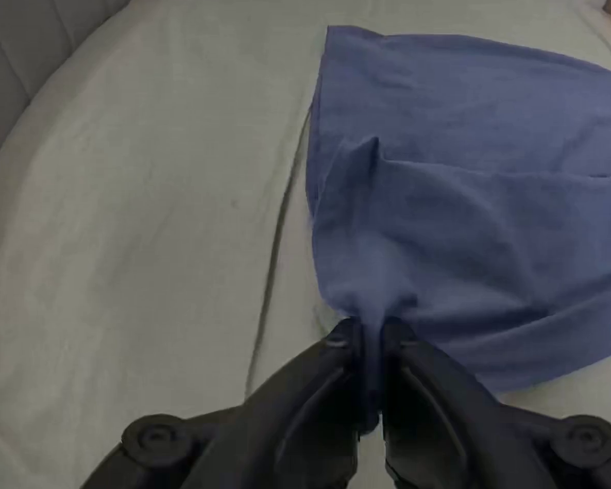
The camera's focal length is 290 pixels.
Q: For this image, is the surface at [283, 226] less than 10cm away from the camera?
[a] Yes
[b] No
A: [b]
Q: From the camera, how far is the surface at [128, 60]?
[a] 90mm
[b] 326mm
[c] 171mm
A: [b]
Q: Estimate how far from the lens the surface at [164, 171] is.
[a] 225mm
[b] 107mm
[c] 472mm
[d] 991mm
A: [a]
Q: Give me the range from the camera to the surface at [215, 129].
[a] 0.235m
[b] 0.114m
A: [a]
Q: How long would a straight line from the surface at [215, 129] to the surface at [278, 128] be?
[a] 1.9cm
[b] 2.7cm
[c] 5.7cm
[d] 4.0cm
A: [c]
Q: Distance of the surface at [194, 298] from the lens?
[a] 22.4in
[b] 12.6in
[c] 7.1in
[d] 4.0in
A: [c]
